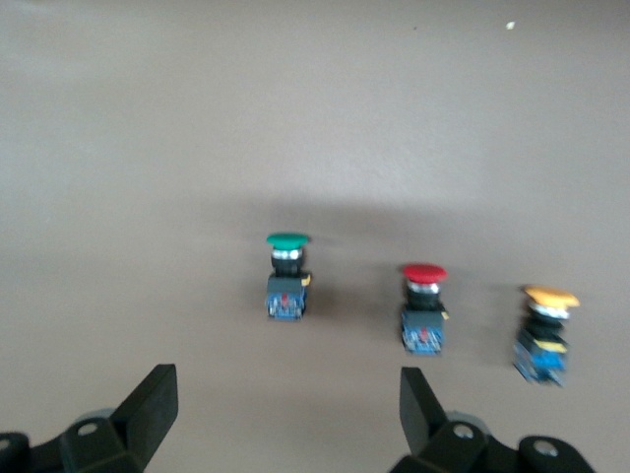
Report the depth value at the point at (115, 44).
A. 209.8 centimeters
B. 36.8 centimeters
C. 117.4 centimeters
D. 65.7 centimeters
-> B.
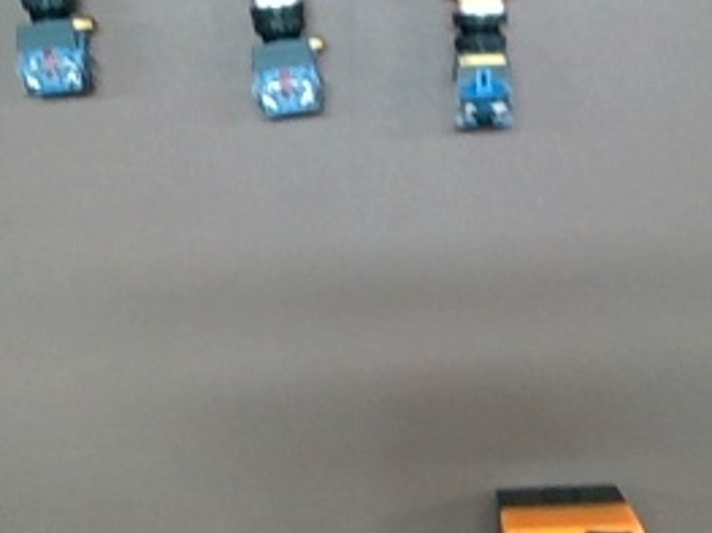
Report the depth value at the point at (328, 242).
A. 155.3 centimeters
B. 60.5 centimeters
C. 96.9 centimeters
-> B.
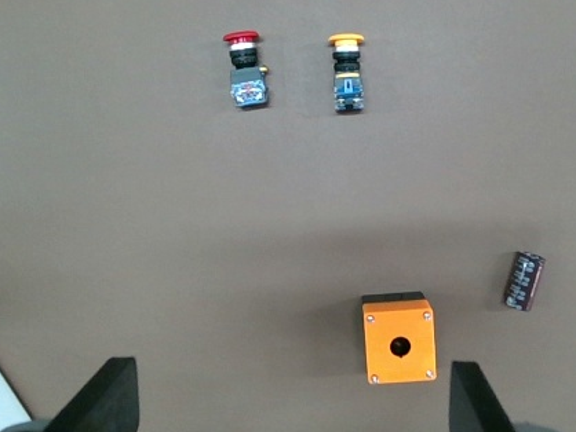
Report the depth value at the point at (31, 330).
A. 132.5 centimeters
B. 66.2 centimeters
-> B.
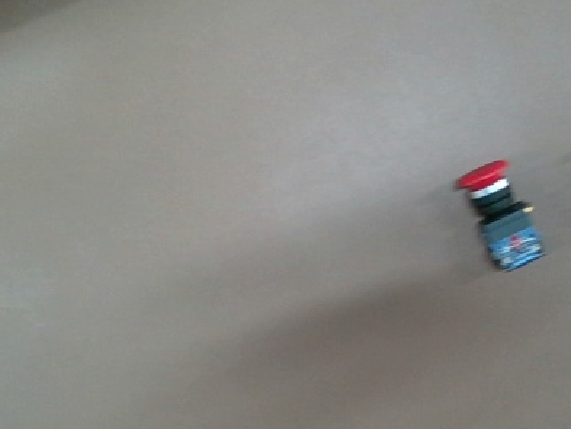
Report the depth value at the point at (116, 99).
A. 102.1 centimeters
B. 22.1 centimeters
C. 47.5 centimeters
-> C.
